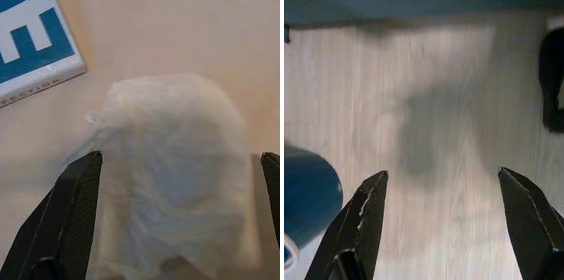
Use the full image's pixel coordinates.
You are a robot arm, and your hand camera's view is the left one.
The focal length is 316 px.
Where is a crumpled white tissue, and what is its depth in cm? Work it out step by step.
Pixel: (170, 174)
Opposite edges: (152, 76), (172, 257)
Apparent size = √((172 - 152)² + (257 - 76)²) = 182 px
Real size ≈ 6.2 cm
Depth = focal length × real size / apparent size = 316 × 6.2 / 182 = 10.8 cm
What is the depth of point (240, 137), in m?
0.098
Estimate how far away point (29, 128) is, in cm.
12.2
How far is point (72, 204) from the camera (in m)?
0.075
